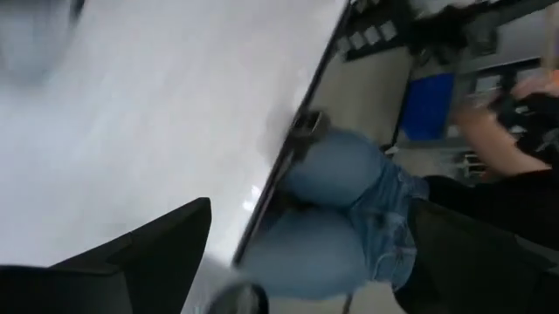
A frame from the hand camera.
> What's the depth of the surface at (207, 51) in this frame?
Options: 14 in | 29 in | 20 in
14 in
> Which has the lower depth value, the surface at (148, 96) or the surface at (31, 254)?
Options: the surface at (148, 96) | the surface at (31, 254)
the surface at (31, 254)
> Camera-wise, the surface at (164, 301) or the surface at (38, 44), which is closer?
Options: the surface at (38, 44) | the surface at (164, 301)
the surface at (164, 301)
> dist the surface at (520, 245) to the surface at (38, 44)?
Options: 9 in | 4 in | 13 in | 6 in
13 in
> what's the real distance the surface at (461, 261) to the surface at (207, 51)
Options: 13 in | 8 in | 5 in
13 in
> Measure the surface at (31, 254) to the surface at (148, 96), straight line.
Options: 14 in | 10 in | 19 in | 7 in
7 in
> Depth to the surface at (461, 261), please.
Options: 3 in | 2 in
3 in
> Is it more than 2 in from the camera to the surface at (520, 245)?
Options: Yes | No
Yes
